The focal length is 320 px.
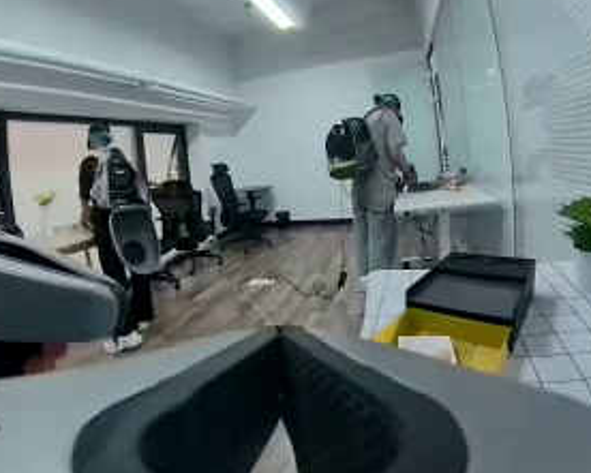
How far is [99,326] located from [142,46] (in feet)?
12.60

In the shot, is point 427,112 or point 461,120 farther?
point 427,112

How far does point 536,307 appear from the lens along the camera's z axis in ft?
1.97

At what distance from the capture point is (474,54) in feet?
5.57

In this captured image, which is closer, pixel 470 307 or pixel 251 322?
pixel 470 307

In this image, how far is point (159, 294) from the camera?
2935mm

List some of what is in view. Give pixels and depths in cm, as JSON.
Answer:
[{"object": "backpack", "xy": [347, 146], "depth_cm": 207.8}, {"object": "container", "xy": [470, 311], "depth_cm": 53.0}]

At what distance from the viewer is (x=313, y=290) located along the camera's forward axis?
110.78 inches

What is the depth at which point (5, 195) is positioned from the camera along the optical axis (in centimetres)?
216.8

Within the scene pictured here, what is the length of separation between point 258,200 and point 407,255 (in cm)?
259.5

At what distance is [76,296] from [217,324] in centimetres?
235.2

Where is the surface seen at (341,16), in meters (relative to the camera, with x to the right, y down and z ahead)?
(0.719, -3.228, 4.064)

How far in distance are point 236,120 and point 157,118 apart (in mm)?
1473

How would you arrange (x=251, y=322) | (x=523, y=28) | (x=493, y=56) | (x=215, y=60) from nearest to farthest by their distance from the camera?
(x=523, y=28)
(x=493, y=56)
(x=251, y=322)
(x=215, y=60)

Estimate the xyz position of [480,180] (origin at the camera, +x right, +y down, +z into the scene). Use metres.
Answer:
(1.297, -0.349, 2.078)

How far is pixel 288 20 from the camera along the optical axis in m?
3.33

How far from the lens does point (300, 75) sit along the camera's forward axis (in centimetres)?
448.0

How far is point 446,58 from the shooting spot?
8.587 ft
